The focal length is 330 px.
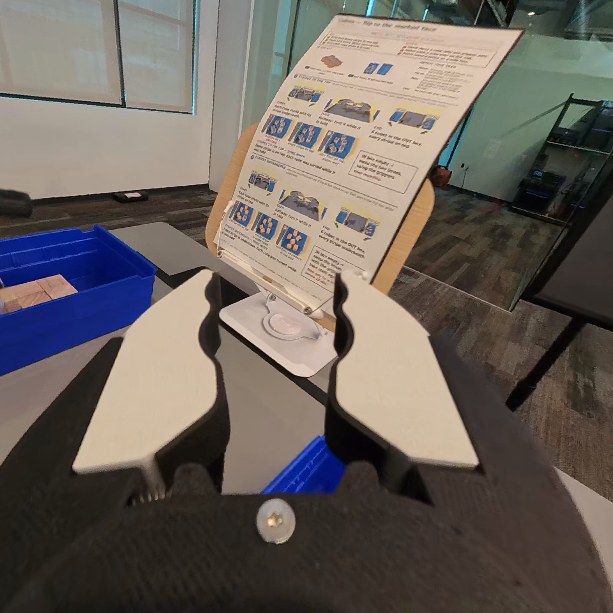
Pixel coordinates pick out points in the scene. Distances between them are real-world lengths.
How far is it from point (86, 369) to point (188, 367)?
0.03 meters

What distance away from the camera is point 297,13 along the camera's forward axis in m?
3.60

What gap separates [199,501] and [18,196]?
0.52 metres

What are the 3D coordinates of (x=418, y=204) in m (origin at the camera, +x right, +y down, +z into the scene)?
(0.133, -0.125, 0.408)

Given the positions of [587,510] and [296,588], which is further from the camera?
[587,510]

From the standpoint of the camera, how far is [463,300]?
8.571 feet

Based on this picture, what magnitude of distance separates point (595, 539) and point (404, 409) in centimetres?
55.8

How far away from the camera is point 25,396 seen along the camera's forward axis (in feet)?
1.33

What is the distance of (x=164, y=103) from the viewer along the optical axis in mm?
2914

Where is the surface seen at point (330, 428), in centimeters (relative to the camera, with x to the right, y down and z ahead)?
(0.5, 2.8, 7.9)

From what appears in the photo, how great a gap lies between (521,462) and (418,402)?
0.78 inches

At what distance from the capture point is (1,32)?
186.9 centimetres

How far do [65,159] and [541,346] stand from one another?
372.4 centimetres

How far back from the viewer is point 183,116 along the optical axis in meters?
3.07

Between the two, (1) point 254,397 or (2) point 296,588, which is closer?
(2) point 296,588

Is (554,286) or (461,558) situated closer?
(461,558)

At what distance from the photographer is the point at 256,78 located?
3.18 meters

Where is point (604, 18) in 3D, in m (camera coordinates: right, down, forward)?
(3.840, -3.757, 4.444)

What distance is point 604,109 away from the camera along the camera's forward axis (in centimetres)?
502.9

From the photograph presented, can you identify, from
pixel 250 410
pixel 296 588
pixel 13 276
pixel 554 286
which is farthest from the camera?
pixel 554 286

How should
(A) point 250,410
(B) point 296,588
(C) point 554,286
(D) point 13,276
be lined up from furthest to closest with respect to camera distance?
1. (C) point 554,286
2. (D) point 13,276
3. (A) point 250,410
4. (B) point 296,588

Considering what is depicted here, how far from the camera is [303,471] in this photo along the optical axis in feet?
1.12

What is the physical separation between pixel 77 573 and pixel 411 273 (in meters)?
2.98
